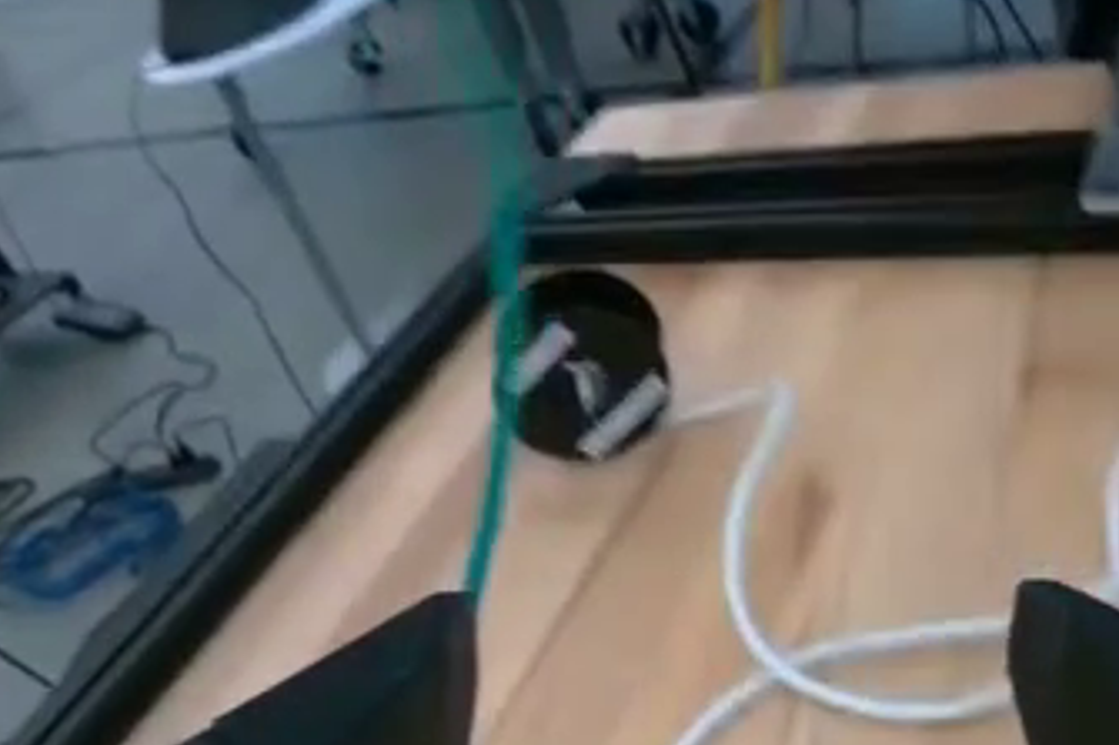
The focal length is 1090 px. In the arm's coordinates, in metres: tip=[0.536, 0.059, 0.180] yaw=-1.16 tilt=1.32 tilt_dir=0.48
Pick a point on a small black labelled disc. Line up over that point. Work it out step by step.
Small black labelled disc: pixel (589, 369)
Where the gripper would land: below the image
Gap right in the image ≈ -0.070 m
Gap up in the image ≈ 0.268 m
Image right, in the arm's axes = (cos(yaw), sin(yaw)) = (cos(-1.16), sin(-1.16)) = (0.399, -0.917)
Image up, in the arm's axes = (-sin(yaw), cos(yaw)) = (0.917, 0.399)
Move = gap right * image right + gap up * image up = -0.070 * (0.399, -0.917) + 0.268 * (0.917, 0.399) = (0.218, 0.171) m
Goal = tip + move = (0.536, 0.059) + (0.218, 0.171) = (0.754, 0.230) m
Distance to move = sqrt(0.218^2 + 0.171^2) = 0.277 m
Lined up already (within 0.02 m)? 0.277 >= 0.02, so no
